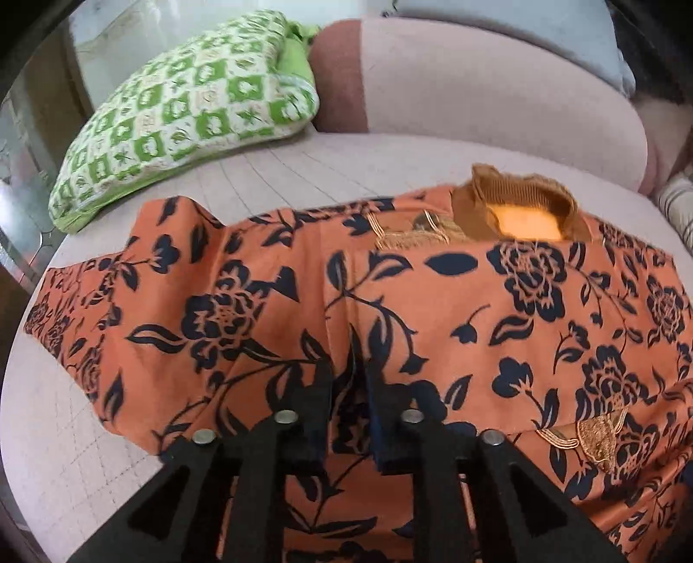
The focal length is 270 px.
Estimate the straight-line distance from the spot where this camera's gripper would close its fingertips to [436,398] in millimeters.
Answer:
51

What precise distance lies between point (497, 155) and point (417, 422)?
1.413 ft

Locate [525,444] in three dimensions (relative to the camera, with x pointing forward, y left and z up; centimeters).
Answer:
(10.3, -9.7, -8.0)

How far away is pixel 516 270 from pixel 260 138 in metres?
0.341

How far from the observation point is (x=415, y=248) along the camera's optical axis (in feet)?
0.598

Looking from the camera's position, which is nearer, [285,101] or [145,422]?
[145,422]

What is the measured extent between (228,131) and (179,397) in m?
0.325

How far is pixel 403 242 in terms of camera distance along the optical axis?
206 mm

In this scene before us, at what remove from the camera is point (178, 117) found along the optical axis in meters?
0.251

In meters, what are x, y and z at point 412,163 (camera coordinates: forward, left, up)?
(0.302, -0.086, 0.168)

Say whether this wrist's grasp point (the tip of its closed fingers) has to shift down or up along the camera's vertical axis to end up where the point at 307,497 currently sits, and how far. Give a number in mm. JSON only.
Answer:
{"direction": "down", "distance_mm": 63}

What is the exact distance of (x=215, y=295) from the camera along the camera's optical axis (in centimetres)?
17.5

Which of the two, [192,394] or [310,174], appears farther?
[310,174]

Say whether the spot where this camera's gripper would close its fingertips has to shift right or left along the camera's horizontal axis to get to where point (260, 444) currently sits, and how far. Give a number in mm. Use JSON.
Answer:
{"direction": "left", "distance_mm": 24}

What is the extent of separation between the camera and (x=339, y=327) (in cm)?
15.5

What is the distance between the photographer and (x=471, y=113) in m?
0.329

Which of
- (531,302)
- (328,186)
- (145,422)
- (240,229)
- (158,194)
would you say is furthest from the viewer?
(158,194)

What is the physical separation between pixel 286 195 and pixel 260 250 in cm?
10.0

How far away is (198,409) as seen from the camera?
0.128m

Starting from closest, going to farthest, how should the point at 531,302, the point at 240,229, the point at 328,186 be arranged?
the point at 531,302
the point at 240,229
the point at 328,186

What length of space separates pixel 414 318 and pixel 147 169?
0.410m

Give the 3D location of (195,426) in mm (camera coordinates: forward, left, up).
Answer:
(122, 85, -74)

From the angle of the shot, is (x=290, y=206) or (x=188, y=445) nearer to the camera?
(x=188, y=445)

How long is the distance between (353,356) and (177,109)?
0.390 meters

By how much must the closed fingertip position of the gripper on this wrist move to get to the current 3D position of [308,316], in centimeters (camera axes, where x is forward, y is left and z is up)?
(3.6, 2.3, 2.2)

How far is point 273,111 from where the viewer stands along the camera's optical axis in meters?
0.279
